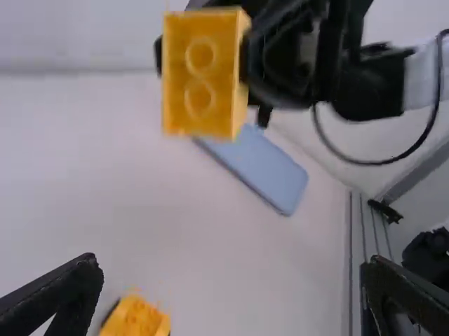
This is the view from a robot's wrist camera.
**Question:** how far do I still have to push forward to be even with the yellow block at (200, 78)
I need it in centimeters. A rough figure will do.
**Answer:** roughly 5 cm

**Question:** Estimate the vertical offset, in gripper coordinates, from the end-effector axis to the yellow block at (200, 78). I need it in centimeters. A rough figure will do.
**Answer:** 6 cm up

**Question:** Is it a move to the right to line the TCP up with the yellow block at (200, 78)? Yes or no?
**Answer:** no

